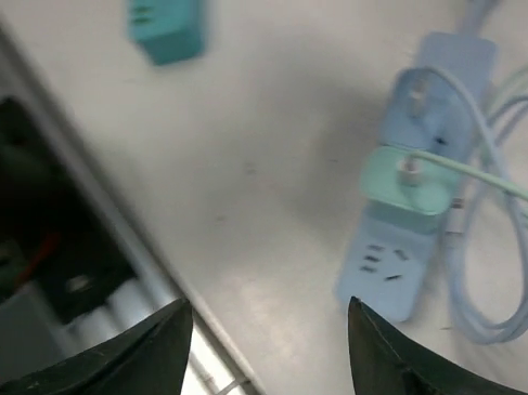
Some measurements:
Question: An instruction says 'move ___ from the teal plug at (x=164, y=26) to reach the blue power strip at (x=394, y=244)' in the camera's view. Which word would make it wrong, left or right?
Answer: left

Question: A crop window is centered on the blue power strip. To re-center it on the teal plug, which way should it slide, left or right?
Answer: left

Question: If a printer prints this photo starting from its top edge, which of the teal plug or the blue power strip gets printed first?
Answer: the teal plug

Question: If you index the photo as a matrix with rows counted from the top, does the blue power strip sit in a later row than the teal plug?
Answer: yes

